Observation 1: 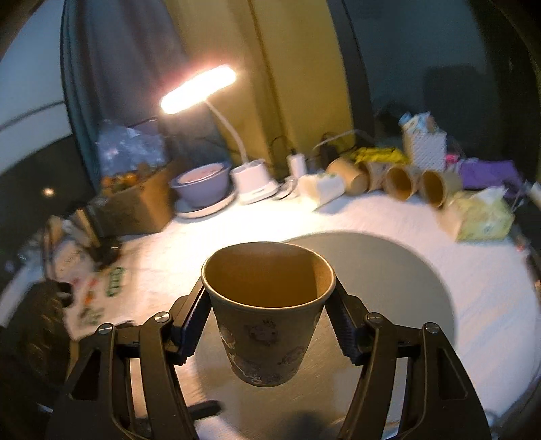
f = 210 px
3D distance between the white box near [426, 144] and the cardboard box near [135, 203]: 703 millimetres.
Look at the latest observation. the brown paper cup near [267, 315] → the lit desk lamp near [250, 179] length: 473 millimetres.
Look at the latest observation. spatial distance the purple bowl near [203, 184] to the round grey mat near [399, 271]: 429 millimetres.
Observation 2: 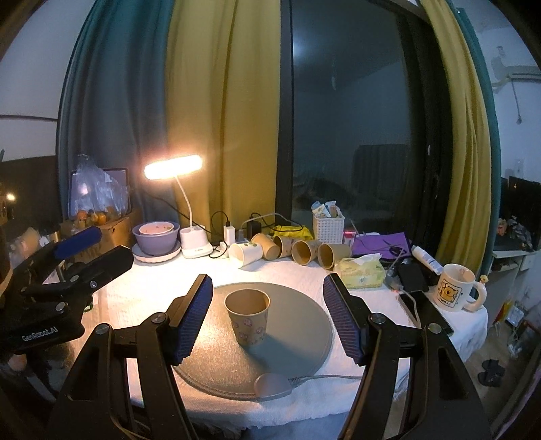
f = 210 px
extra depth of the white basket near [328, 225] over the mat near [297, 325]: 310 millimetres.
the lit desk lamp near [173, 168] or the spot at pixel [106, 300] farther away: The lit desk lamp near [173, 168].
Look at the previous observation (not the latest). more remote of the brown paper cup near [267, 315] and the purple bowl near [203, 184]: The purple bowl.
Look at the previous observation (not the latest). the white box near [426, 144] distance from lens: 349 millimetres.
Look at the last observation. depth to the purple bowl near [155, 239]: 563 millimetres.
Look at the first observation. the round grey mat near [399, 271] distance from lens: 227 millimetres.
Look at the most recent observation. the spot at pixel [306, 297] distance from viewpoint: 445 millimetres.
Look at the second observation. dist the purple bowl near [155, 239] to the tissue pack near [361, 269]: 577 millimetres.
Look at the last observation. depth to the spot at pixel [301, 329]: 347 millimetres.
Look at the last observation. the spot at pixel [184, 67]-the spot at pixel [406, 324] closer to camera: The spot at pixel [406, 324].
